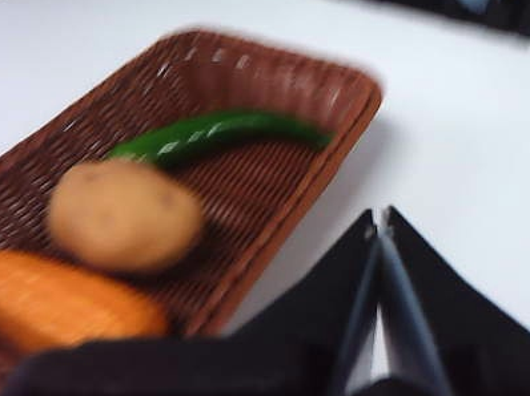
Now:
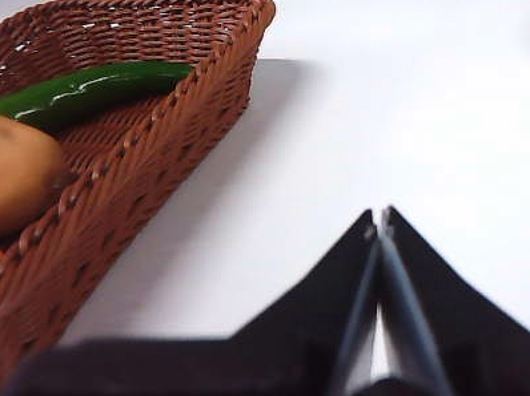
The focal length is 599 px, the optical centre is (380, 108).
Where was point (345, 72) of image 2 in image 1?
[428, 140]
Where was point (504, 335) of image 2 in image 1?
on the gripper
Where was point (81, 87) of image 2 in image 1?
[214, 127]
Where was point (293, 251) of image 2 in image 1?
hidden
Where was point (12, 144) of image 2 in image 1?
[170, 211]
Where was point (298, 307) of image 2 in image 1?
on the gripper
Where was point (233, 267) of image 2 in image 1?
hidden
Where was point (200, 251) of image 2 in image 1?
hidden
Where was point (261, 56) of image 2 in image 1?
hidden
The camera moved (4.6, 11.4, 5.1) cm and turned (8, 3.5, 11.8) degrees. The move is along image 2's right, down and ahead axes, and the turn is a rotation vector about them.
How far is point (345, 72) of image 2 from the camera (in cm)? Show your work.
Same point in image 1: (428, 140)
Lens distortion: small
Corrected for the turn = (428, 140) rotated by (-8, -3.5, -11.8) degrees = (406, 217)
Parallax in y = 217 - 72 = 145 px
Pixels from centre = 217 - 108 = 109 px
Depth = (focal length * move down - pixels from centre * move ahead) / parallax = (599 * 11.4 - 109 * 5.1) / 145 = (6828.6 - 555.9) / 145 = 6272.7 / 145 = 43.3 cm
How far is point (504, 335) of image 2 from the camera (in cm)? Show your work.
Same point in image 1: it moves with the camera, so can't triangulate
Estimated depth ~ 7.9 cm
